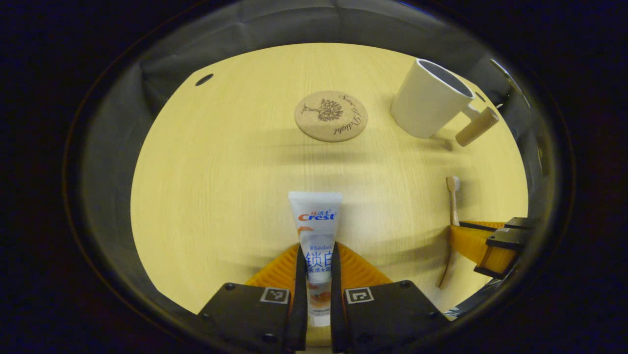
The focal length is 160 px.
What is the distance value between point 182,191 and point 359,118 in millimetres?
254

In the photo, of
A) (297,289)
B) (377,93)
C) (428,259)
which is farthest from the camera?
(377,93)

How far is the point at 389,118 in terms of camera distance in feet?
0.566

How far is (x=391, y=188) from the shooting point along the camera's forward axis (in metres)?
0.151

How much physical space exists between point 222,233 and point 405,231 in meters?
0.199

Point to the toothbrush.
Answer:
[453,196]

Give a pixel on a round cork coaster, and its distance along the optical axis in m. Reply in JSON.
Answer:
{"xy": [331, 115], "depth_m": 0.168}

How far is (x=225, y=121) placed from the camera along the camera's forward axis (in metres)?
0.179

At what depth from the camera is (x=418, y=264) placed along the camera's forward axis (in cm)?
12.7

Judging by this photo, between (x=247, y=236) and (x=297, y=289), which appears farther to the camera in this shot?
(x=247, y=236)

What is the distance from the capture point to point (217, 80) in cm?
21.1

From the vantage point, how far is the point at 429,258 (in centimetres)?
12.7

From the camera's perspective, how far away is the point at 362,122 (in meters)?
0.166

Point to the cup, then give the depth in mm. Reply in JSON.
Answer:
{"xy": [429, 99], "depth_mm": 102}

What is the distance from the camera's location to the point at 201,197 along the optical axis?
0.154m

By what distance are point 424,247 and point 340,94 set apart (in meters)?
0.236

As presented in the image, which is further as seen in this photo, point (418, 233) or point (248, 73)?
point (248, 73)

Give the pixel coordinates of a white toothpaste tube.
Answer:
[315, 221]

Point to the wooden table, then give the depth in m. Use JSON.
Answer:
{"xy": [221, 172], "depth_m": 0.161}

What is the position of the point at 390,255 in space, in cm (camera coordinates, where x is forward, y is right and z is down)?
(13.3, 7.9, 9.0)

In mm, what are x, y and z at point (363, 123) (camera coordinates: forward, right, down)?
(166, 57, -75)

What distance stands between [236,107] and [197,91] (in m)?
0.162
